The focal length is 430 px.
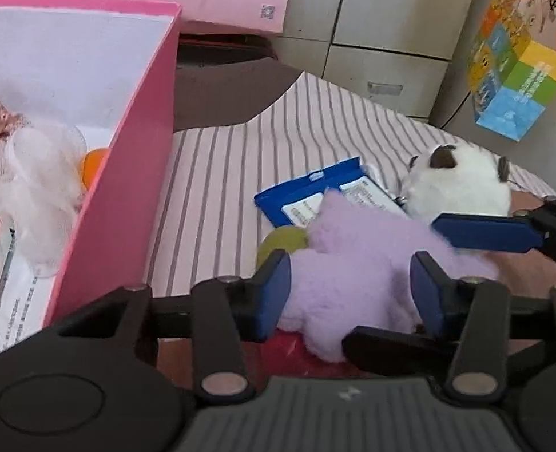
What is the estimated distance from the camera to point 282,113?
0.352m

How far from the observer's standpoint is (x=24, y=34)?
0.222 m

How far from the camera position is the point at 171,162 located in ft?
0.894

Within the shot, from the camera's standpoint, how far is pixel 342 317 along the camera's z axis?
0.145 meters

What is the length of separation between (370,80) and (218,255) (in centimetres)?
78.2

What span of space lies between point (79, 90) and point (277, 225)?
157mm

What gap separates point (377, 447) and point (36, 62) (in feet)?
0.937

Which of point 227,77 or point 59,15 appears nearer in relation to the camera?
point 59,15

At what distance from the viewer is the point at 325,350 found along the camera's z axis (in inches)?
5.72

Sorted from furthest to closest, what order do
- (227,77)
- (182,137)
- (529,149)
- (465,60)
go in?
(465,60) → (529,149) → (227,77) → (182,137)

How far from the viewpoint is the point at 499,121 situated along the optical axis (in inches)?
23.26

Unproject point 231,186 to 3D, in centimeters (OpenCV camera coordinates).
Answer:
(-2.9, -2.4, 26.7)

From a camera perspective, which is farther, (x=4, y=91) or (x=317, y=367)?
(x=4, y=91)

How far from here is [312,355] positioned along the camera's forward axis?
0.153 metres

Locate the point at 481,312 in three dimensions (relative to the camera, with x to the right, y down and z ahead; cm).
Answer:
(4.3, 2.0, 8.3)

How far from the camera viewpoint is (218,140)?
29.9 cm

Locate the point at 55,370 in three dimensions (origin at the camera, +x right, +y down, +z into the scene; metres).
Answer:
(-0.040, 0.027, 0.066)

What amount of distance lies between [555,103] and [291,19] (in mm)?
521

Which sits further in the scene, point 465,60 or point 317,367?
point 465,60

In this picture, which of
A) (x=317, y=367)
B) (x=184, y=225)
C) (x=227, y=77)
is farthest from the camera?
(x=227, y=77)

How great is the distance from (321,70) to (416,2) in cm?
25.1

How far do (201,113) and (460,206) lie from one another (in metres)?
0.212

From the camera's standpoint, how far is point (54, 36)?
225 millimetres
